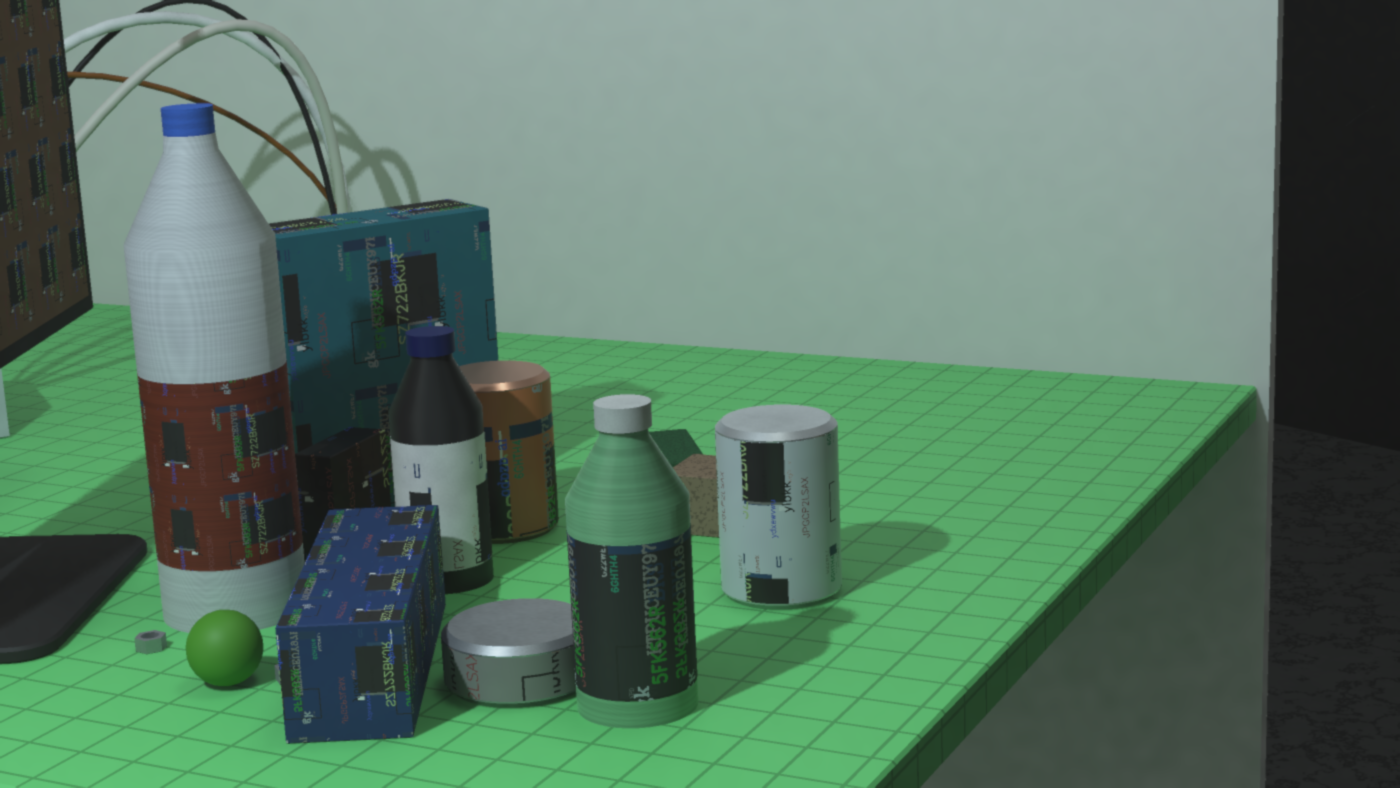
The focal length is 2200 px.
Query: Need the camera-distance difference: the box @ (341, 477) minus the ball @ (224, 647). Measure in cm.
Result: ~21 centimeters
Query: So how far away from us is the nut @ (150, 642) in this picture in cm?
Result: ~129 centimeters
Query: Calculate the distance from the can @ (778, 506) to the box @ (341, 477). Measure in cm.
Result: ~30 centimeters
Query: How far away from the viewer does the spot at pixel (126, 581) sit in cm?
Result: ~142 centimeters
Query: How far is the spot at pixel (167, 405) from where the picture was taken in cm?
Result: ~129 centimeters
